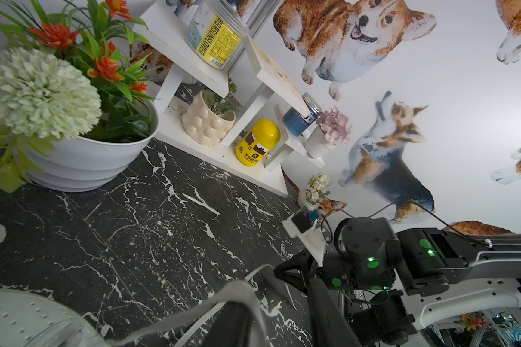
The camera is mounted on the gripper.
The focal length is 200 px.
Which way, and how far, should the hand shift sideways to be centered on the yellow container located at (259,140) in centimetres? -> 5.6 cm to the left
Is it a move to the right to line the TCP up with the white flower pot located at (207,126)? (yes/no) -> no
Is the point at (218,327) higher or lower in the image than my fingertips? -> lower
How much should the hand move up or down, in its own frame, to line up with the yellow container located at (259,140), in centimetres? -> 6.5 cm down
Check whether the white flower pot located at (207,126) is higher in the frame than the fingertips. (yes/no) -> yes
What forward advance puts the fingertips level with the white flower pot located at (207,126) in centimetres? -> about 37.2 cm
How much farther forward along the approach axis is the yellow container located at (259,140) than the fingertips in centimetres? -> about 42.2 cm
